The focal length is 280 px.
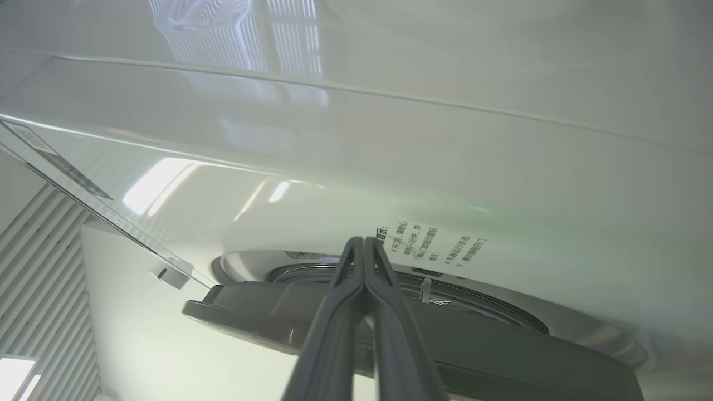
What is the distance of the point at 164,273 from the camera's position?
1.133 feet
